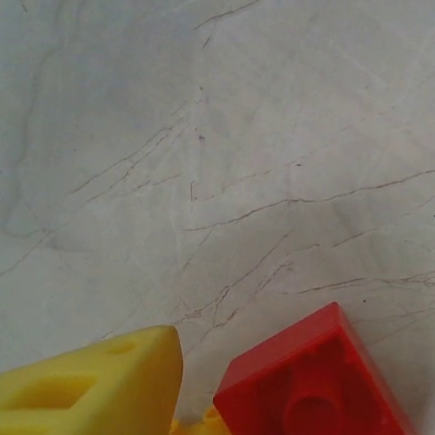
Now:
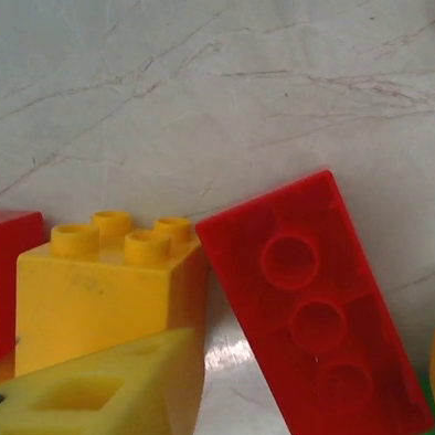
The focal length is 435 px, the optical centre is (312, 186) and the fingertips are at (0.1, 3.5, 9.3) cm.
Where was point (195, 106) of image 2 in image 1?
[277, 326]
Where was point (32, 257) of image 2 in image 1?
out of view
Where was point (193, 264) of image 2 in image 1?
out of view
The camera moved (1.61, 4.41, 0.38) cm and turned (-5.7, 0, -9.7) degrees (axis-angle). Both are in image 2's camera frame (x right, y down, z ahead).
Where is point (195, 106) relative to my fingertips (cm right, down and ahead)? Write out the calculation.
In image 1: (277, 326)
Lens distortion: small
Corrected for the turn = (277, 326) rotated by (5.7, 0, 9.7) degrees = (259, 272)
Shift in y = 272 - 106 = 166 px
Pixels from centre = 272 - 186 = 86 px
Depth = (focal length * move down - pixels from centre * move ahead) / shift = (435 * 4.41 - 86 * 0.38) / 166 = (1918.35 - 32.68) / 166 = 1885.67 / 166 = 11.4 cm
Right of the camera = (x - centre x) * depth / focal length = (195 - 312) * 11.4 / 435 = -3.1 cm
Down from the camera = (y - centre y) * depth / focal length = (106 - 186) * 11.4 / 435 = -2.1 cm
From the fingertips = (right, down, depth) - fingertips = (-3.1, -2.1, 11.4) - (0.1, 3.5, 9.3) = (-3.2, -5.6, 2.1) cm
Between the fingers? no
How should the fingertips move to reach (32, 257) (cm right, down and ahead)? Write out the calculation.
In image 1: out of view, so can't triangulate
Depth ~ 8.7 cm
Right of the camera = (x - centre x) * depth / focal length = (32 - 312) * 8.7 / 435 = -5.6 cm
Down from the camera = (y - centre y) * depth / focal length = (257 - 186) * 8.7 / 435 = 1.4 cm
From the fingertips = (right, down, depth) - fingertips = (-5.6, 1.4, 8.7) - (0.1, 3.5, 9.3) = (-5.7, -2.1, -0.6) cm
Between the fingers? no
